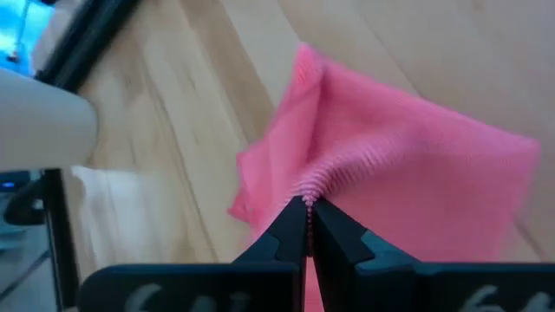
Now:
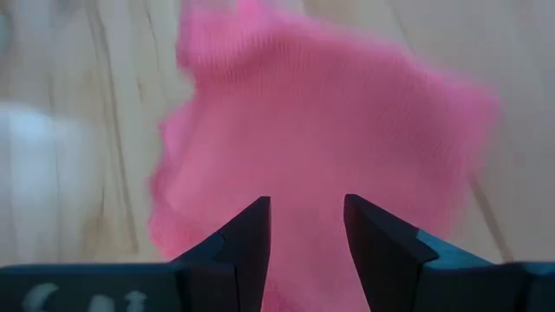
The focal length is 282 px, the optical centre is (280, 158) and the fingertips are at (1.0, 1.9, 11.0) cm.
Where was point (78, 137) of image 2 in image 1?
[158, 187]
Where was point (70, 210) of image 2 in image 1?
[163, 246]
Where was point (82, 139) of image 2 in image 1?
[162, 188]
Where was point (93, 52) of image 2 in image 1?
[158, 120]
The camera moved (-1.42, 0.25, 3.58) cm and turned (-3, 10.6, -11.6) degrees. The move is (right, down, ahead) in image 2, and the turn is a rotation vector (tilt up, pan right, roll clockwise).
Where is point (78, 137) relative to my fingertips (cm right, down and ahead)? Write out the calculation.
Match in image 1: (158, 187)
Lens distortion: small, but the shift is too small to rely on once the turn is undone
Estimated depth ≈ 21.9 cm
Right of the camera ≈ -15.9 cm
Down from the camera ≈ -1.7 cm
Offset = (right, down, depth) - fingertips = (-15.9, -1.7, 21.9) - (1.0, 1.9, 11.0) = (-16.9, -3.6, 10.9) cm
Between the fingers? no
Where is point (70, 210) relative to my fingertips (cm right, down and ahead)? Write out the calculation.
Match in image 1: (163, 246)
Lens distortion: small, but the shift is too small to rely on once the turn is undone
Estimated depth ≈ 21.3 cm
Right of the camera ≈ -16.1 cm
Down from the camera ≈ 3.9 cm
Offset = (right, down, depth) - fingertips = (-16.1, 3.9, 21.3) - (1.0, 1.9, 11.0) = (-17.1, 2.0, 10.3) cm
Between the fingers? no
